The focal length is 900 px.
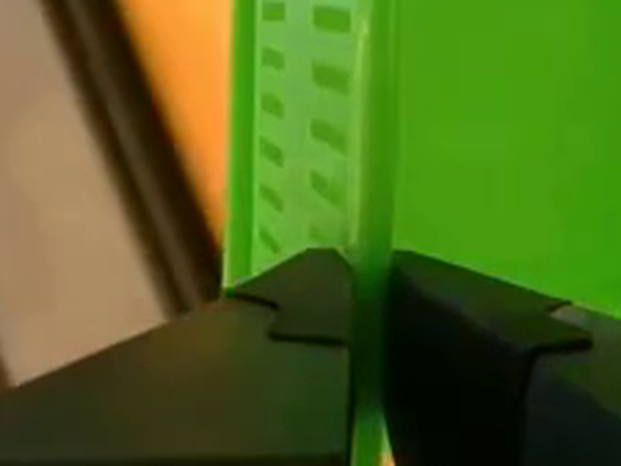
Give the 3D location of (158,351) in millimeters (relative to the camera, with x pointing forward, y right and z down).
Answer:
(63, -11, 8)

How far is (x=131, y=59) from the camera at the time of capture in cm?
38.4

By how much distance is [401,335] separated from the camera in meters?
0.09

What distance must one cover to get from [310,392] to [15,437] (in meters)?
0.02

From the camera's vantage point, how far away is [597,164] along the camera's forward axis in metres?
0.20

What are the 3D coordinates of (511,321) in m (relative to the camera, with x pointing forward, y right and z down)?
(0.072, 0.016, 0.007)

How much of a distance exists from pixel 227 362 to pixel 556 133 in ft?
0.50

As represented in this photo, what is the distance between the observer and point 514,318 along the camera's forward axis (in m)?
0.07

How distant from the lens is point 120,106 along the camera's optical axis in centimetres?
37.9

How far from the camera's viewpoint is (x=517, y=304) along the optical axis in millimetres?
76

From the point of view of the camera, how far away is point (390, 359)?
91 millimetres

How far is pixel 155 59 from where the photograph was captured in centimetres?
37.7

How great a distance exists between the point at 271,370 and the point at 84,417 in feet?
0.05

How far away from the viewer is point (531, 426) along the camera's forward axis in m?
0.06

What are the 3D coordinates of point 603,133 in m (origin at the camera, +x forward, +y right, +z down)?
(0.202, 0.066, -0.023)

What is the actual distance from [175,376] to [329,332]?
15mm
